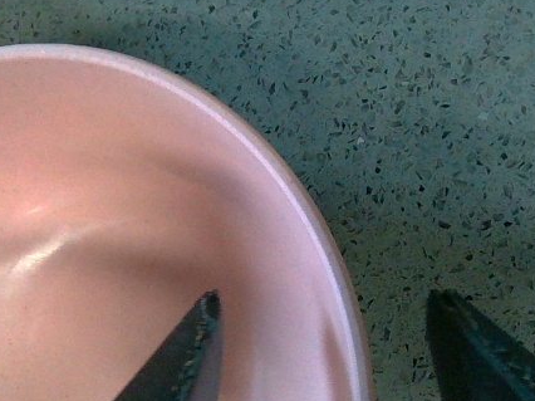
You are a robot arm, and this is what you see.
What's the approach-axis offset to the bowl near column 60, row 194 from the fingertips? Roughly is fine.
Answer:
4 cm
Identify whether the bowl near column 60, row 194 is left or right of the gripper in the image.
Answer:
left
